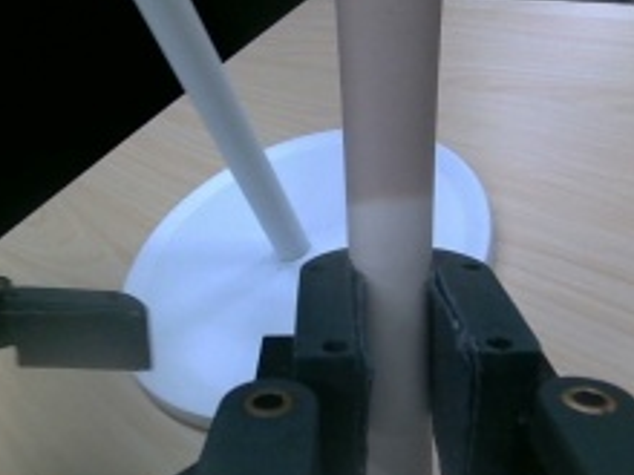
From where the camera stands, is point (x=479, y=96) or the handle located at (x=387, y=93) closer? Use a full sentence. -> For point (x=479, y=96) versus the handle located at (x=387, y=93), closer to the camera is the handle located at (x=387, y=93).
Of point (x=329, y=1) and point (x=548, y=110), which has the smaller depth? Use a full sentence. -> From the camera's viewpoint, the closer of point (x=329, y=1) and point (x=548, y=110) is point (x=548, y=110).
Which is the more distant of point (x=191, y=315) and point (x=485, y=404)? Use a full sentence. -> Seen from the camera, of point (x=191, y=315) and point (x=485, y=404) the further one is point (x=191, y=315).
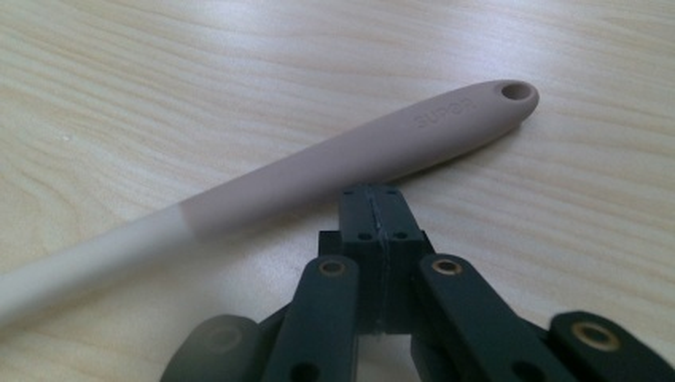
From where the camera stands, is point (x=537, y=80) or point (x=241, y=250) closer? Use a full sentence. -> For point (x=537, y=80) versus point (x=241, y=250), closer to the camera is point (x=241, y=250).
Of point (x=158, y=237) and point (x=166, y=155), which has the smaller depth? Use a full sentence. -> From the camera's viewpoint, the closer of point (x=158, y=237) and point (x=166, y=155) is point (x=158, y=237).
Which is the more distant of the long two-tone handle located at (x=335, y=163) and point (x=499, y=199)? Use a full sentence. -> Seen from the camera, of the long two-tone handle located at (x=335, y=163) and point (x=499, y=199) the further one is point (x=499, y=199).
